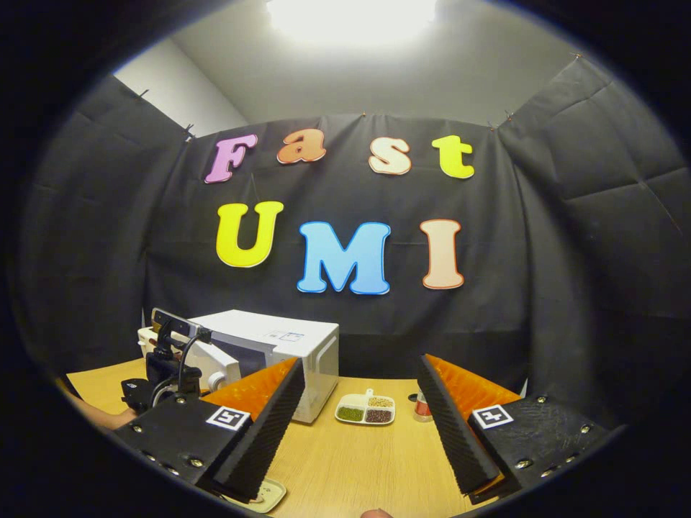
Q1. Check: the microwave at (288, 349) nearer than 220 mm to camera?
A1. no

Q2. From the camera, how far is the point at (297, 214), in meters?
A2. 0.900 m

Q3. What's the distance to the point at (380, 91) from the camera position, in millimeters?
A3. 1715 mm

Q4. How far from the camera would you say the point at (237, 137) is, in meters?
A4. 1.003 m

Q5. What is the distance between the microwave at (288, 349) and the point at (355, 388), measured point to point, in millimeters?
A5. 337 mm

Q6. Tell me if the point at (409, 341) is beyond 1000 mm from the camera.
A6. no

